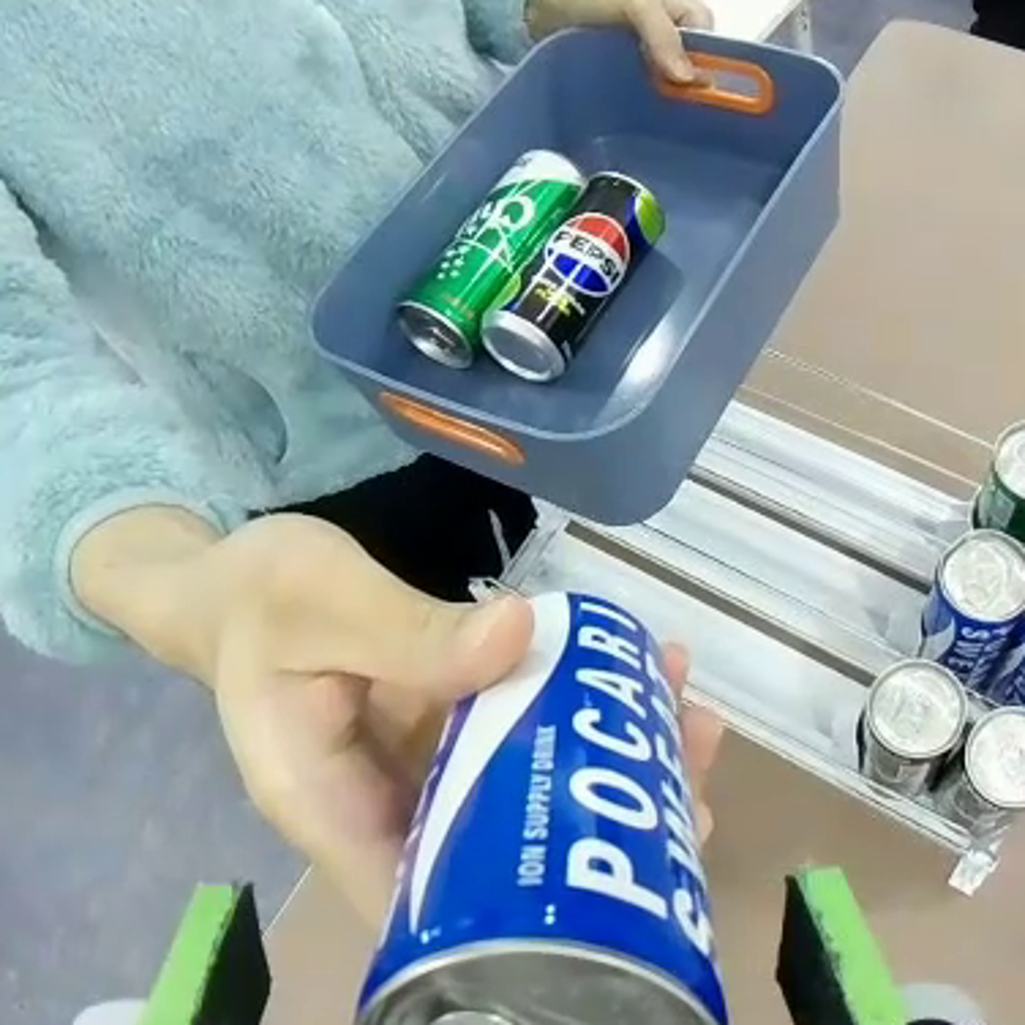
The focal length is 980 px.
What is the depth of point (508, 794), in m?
0.14
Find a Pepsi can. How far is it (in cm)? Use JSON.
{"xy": [541, 320], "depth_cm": 47.6}
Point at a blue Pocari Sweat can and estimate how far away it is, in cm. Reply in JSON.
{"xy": [541, 1004], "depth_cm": 11.0}
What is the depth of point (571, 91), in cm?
55.1
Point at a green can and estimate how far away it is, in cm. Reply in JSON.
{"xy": [541, 186], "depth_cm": 50.5}
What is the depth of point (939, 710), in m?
0.47
